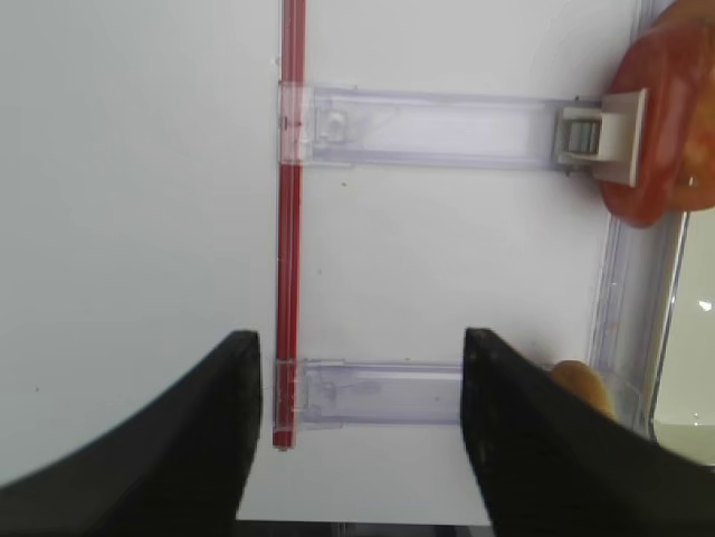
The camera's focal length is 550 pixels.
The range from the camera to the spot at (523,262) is 28.1 cm.
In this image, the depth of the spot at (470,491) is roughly 31.1 cm.
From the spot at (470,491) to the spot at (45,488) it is 29.1 cm.
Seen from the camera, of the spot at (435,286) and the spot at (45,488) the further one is the spot at (435,286).
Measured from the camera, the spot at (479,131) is 26.5 cm away.
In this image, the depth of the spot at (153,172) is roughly 26.5 cm.
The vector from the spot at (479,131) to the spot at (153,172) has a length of 15.9 cm.
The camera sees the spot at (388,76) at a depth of 25.8 cm.
